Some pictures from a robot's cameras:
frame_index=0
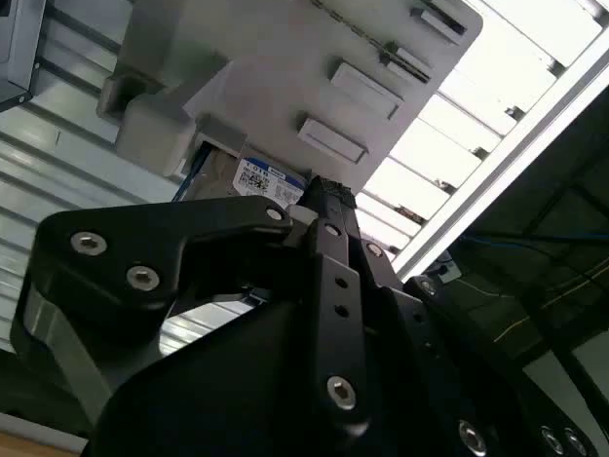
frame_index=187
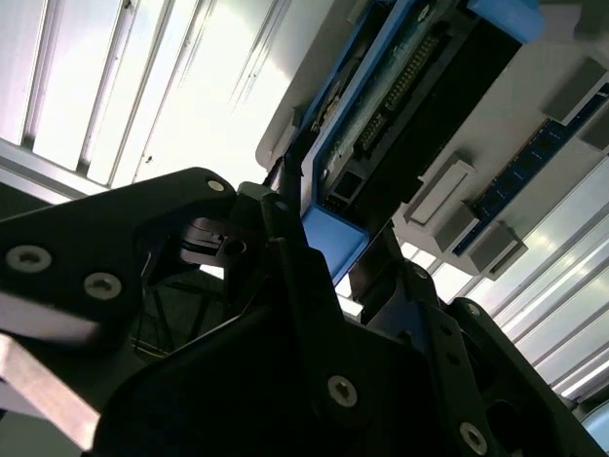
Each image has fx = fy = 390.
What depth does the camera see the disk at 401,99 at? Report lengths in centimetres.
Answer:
around 10.3 centimeters
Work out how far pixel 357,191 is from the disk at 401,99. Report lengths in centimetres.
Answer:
around 2.8 centimeters
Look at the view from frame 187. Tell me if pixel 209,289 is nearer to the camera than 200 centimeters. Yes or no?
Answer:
yes
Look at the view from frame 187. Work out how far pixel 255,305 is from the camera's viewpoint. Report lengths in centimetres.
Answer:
around 8.7 centimeters
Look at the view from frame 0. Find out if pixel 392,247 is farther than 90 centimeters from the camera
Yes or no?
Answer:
no
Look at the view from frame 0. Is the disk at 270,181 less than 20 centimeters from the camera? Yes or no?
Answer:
no
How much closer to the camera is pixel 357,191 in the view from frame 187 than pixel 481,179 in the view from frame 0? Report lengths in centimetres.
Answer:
22.6 centimeters
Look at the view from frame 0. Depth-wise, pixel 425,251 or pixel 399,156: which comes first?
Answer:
pixel 399,156
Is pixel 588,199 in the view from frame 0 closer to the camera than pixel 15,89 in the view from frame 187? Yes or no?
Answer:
no
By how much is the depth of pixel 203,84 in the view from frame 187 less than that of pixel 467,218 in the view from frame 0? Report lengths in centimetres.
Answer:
11.0 centimeters
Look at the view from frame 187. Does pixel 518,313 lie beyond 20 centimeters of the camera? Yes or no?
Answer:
yes
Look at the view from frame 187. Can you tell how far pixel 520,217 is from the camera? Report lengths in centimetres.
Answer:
around 28.9 centimeters
